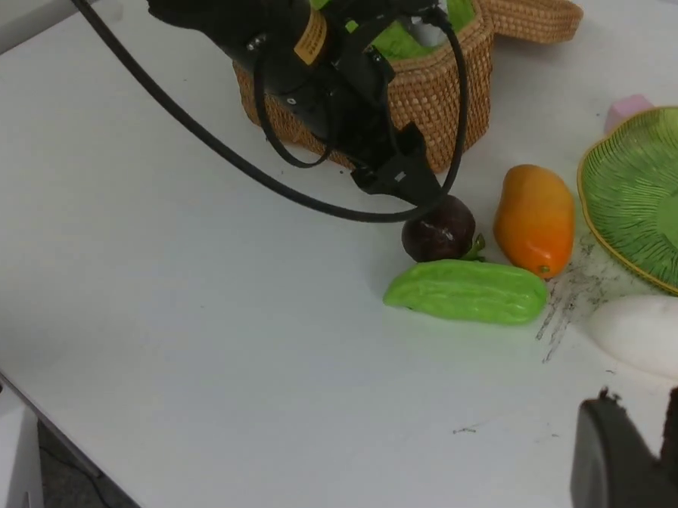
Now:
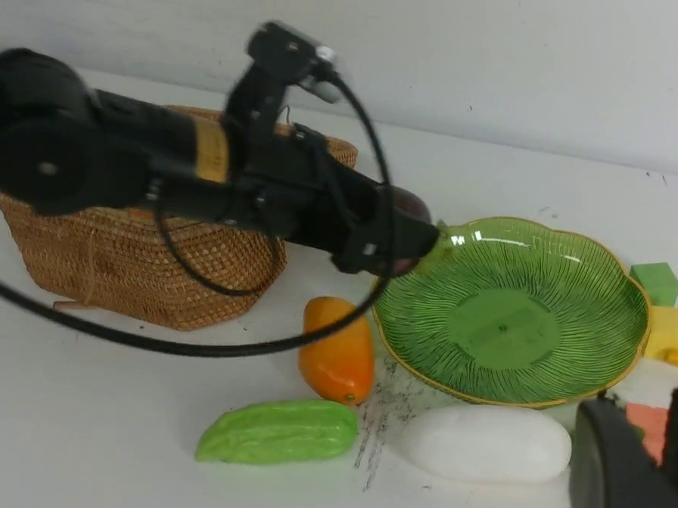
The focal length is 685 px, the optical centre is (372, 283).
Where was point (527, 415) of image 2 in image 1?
out of view
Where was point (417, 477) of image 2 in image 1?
[601, 360]
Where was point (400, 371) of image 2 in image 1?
[597, 254]
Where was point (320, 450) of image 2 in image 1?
[506, 315]
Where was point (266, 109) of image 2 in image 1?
moved
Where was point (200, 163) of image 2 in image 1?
moved
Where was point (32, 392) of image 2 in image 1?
[240, 216]
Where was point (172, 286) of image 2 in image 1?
hidden
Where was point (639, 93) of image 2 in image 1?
out of view
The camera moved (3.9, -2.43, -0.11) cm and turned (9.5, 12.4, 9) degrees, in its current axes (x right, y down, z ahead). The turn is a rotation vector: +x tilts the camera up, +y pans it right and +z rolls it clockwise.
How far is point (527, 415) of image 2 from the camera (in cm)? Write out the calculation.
In image 1: out of view, so can't triangulate
Depth by eye: about 51.9 cm
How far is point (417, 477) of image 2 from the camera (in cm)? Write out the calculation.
In image 1: (601, 360)
Lens distortion: small
Without the rotation = (601, 360) rotated by (-9.5, -12.4, -9) degrees = (467, 446)
Disparity in x = 467 - 417 = 50 px
Pixels from centre = 467 - 372 = 95 px
Depth = (focal length * move right - pixels from centre * move ahead) / disparity = (685 * 3.9 - 95 * (-0.11)) / 50 = (2671.5 - (-10.45)) / 50 = 2681.95 / 50 = 53.6 cm
